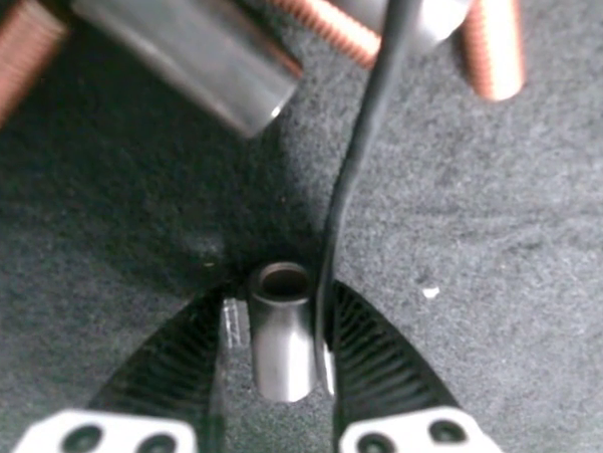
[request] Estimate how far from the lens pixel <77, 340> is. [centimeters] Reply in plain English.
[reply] The camera is 16.0 centimeters from pixel <77, 340>.
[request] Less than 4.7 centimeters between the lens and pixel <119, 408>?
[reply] no
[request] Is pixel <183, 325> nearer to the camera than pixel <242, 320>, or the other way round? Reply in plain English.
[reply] Pixel <183, 325> is closer to the camera.
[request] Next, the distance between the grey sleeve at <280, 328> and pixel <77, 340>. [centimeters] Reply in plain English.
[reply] Best guess: 8.6 centimeters.
